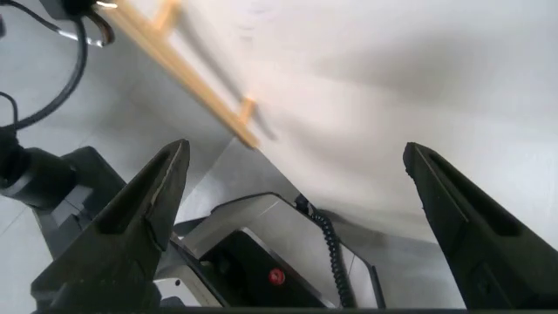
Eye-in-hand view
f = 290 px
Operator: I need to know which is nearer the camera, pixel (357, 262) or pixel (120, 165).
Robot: pixel (357, 262)
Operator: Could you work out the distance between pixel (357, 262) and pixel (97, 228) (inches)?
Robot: 25.2
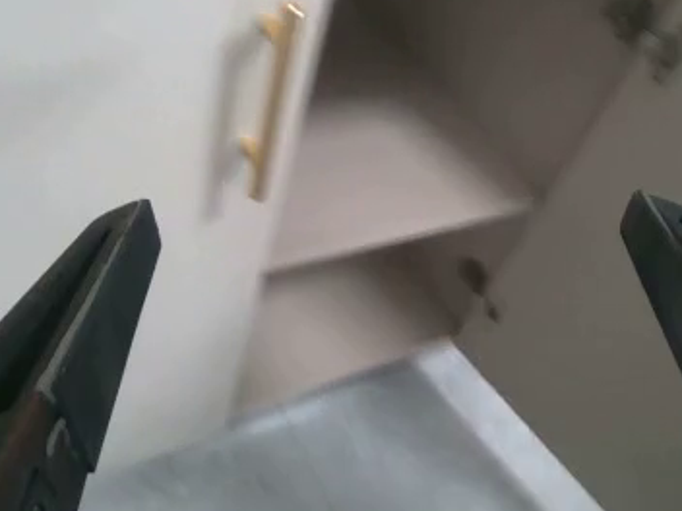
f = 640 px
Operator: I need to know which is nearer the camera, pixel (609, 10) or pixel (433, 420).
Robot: pixel (609, 10)
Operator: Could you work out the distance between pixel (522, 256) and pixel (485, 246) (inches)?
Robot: 2.6
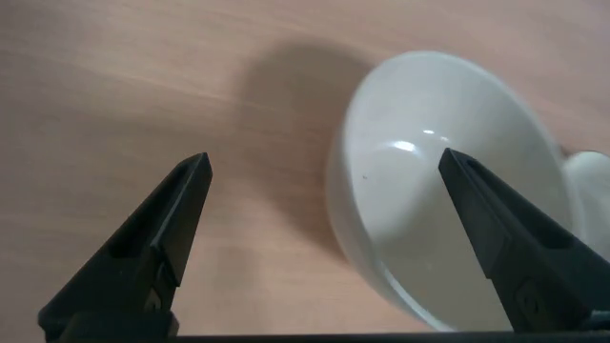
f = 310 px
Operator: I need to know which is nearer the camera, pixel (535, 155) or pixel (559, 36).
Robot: pixel (535, 155)
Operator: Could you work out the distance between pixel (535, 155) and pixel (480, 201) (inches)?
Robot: 3.9
